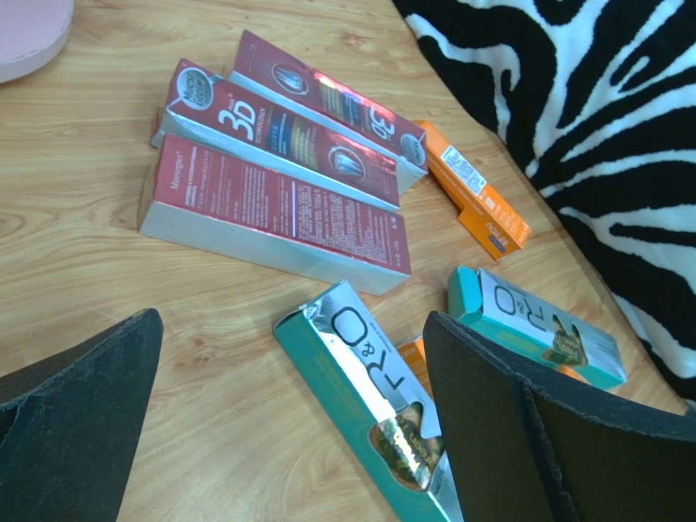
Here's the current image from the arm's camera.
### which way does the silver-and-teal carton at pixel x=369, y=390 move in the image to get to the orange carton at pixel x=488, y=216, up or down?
up

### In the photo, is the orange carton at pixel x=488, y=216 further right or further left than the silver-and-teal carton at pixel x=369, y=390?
right

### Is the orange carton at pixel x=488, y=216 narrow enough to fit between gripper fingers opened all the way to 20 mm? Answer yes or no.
No

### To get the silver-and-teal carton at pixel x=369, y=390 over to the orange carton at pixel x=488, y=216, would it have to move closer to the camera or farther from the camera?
farther

